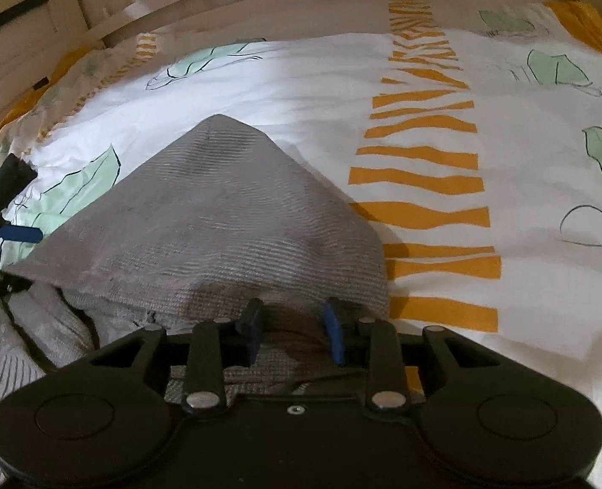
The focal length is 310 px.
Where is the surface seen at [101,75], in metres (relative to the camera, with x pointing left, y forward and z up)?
(0.650, 0.762, 0.545)

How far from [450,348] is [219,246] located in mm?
127

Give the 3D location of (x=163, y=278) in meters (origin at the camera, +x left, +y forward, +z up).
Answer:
(0.075, 0.161, -0.019)

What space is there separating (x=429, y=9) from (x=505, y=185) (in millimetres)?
590

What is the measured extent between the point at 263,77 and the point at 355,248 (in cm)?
33.1

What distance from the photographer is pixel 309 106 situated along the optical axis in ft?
1.02

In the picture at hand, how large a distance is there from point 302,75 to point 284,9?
1.621ft

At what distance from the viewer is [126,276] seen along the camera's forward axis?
0.17 metres

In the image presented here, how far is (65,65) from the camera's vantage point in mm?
832

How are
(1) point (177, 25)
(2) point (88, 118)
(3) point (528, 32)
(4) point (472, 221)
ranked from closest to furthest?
(4) point (472, 221) < (3) point (528, 32) < (2) point (88, 118) < (1) point (177, 25)

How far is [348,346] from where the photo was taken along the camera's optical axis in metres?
0.09

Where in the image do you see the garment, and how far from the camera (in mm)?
[218,212], 193 mm

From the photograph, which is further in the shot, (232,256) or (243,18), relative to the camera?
(243,18)

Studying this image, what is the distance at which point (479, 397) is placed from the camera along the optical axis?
0.175 feet

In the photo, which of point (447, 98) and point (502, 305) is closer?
point (502, 305)

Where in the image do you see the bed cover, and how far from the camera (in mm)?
[336,93], 312 mm

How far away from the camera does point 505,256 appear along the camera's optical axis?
0.15 metres

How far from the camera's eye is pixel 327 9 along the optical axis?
0.58 meters

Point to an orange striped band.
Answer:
(425, 186)

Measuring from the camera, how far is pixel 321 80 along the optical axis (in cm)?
33.8
